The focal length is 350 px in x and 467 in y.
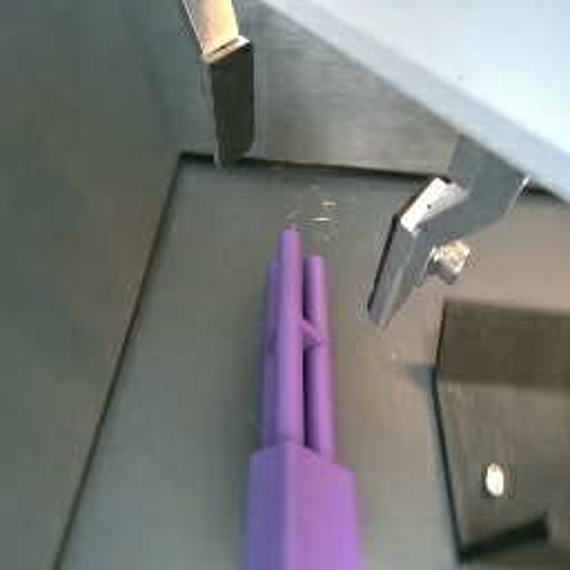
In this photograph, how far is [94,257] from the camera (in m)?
0.225

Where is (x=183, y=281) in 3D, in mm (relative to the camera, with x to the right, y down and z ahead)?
(-71, -3, 261)

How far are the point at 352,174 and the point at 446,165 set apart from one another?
3.19 inches

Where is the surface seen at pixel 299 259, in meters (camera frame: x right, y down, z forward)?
(0.014, -0.013, 0.224)

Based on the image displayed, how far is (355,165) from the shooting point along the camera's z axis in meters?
0.307

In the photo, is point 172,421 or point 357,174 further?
point 357,174

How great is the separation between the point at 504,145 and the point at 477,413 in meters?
0.188

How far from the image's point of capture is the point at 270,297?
0.240 m

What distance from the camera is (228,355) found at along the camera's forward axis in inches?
9.27

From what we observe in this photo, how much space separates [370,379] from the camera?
23.0 cm

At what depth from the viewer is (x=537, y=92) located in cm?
5.9

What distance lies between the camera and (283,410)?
174 mm

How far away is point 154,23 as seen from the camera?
11.80 inches

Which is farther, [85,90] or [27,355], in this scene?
[85,90]

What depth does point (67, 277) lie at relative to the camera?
0.209 metres

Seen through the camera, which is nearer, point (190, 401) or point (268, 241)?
point (190, 401)

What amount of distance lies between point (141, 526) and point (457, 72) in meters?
0.208

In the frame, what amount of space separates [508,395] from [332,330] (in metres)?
0.115

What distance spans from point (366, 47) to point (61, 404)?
0.200 m

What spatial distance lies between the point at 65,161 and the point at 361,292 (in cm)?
21.4

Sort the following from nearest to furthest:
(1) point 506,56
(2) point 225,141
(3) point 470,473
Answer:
(1) point 506,56 < (2) point 225,141 < (3) point 470,473

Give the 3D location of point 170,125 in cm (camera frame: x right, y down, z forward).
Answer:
(-9.6, -10.8, 31.0)

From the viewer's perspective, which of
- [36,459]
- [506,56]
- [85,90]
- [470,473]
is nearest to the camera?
[506,56]
